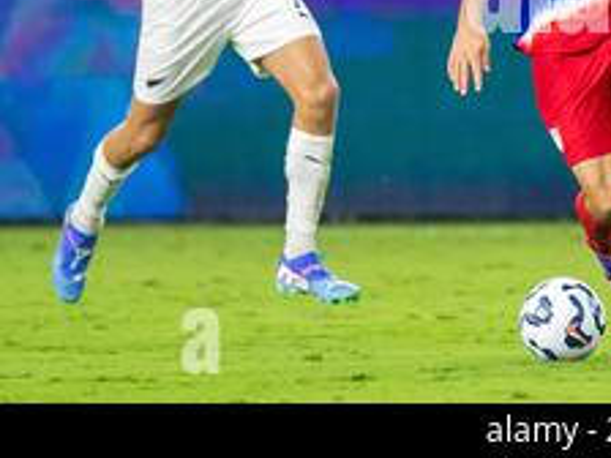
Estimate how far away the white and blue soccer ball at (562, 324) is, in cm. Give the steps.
Edge pixels: (518, 319), (606, 319)
Real size: about 30.5 cm
Size in the image = 606 - 518 = 88 px
Focal length: about 3240 px
Depth = focal length * real size / size in the image = 3240 * 30.5 / 88 = 1123.0 cm
